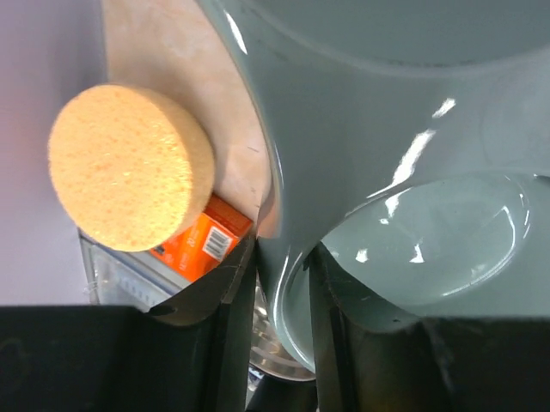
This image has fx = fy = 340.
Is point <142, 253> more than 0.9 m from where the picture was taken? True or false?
false
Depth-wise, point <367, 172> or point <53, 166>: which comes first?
Looks like point <367, 172>.
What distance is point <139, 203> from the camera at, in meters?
Somewhere near 0.216 m.
